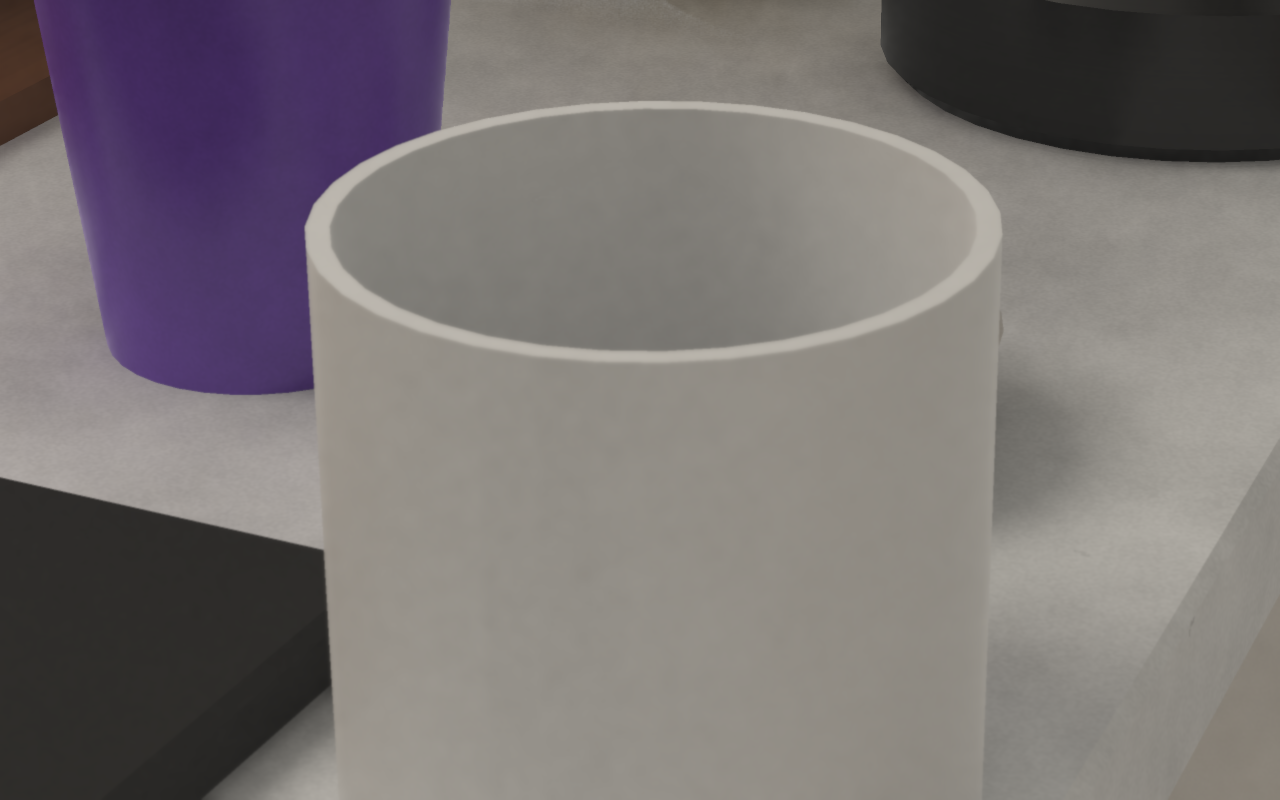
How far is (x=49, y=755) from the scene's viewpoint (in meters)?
0.424

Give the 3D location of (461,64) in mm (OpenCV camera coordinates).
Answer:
(-38, -71, 701)

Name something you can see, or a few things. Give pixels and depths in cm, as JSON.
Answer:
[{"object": "mug", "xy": [657, 488], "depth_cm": 37.4}]

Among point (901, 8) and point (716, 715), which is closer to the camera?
point (716, 715)

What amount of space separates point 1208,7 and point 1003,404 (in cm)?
12.2

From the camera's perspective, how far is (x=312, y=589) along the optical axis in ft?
1.523

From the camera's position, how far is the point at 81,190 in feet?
1.805

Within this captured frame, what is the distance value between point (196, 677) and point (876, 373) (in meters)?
0.115

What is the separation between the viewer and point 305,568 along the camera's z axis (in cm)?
47.0

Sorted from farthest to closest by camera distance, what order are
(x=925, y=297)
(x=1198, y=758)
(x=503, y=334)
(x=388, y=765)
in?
(x=1198, y=758), (x=503, y=334), (x=388, y=765), (x=925, y=297)

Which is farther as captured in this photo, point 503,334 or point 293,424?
point 293,424

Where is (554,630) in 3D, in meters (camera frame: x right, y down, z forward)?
(-0.010, 0.027, 0.384)

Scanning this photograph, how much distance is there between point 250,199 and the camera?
533 millimetres

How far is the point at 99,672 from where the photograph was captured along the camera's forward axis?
0.444 m

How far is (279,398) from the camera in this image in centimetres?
55.0

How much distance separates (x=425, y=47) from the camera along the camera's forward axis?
1.772 feet

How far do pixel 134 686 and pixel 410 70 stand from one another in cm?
13.7

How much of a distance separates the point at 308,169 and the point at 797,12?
22.1 centimetres
